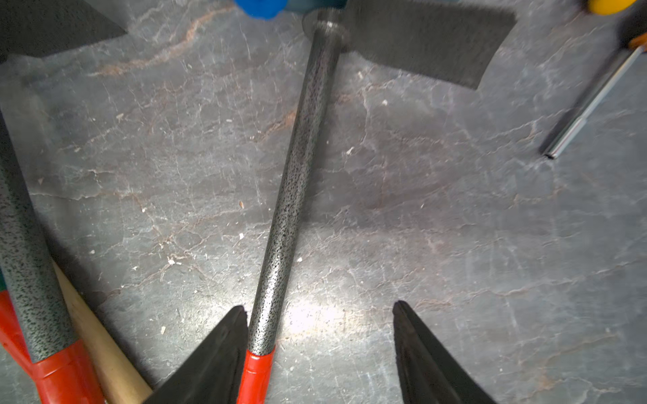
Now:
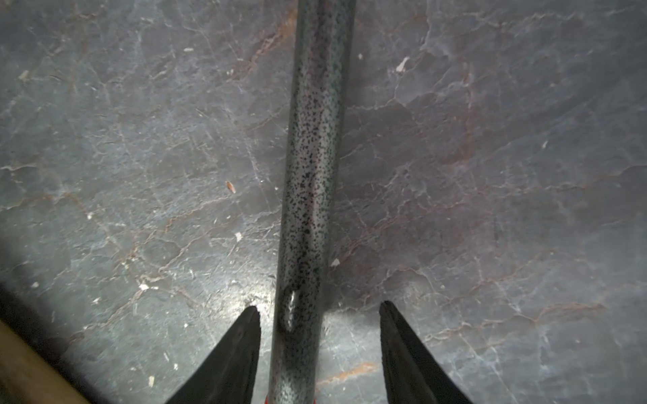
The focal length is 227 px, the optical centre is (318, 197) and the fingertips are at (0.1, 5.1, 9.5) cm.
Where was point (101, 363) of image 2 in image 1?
[128, 313]
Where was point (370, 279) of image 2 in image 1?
[319, 273]
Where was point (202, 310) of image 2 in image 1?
[208, 282]
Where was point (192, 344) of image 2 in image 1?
[198, 305]
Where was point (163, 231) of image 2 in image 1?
[192, 226]
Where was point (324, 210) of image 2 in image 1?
[295, 224]
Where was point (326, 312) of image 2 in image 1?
[290, 291]
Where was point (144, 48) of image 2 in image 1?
[202, 115]
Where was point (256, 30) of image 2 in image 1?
[271, 117]
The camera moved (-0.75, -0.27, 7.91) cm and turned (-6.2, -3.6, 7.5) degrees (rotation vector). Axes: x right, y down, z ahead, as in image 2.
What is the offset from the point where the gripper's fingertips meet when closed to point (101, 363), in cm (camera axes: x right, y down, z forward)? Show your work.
Same point in image 1: (128, 313)
Lens distortion: small
With the camera's turn undone = (128, 313) rotated by (6.2, 3.6, -7.5) degrees = (173, 299)
Parallax in x = 173 - 101 = 72 px
Pixels from centre = 173 - 318 = -145 px
Depth = (focal length * move right - pixels from centre * move ahead) / parallax = (227 * (-0.75) - (-145) * 7.91) / 72 = (-170.25 - (-1146.95)) / 72 = 976.7 / 72 = 13.6 cm
Right of the camera ≈ -13.1 cm
Down from the camera ≈ 9.3 cm
From the fingertips = (right, down, depth) - fingertips = (-13.1, 9.3, 13.6) - (0.1, 5.1, 9.5) = (-13.2, 4.2, 4.1) cm
Would the fingertips close on that exact spot? no
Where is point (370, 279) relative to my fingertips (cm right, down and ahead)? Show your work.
Same point in image 1: (319, 273)
Lens distortion: small, but non-square pixels can throw off triangulation
Depth ≈ 11.9 cm
Right of the camera ≈ 2.7 cm
Down from the camera ≈ 4.0 cm
From the fingertips = (right, down, depth) - fingertips = (2.7, 4.0, 11.9) - (0.1, 5.1, 9.5) = (2.6, -1.1, 2.4) cm
Would the fingertips close on that exact spot? no
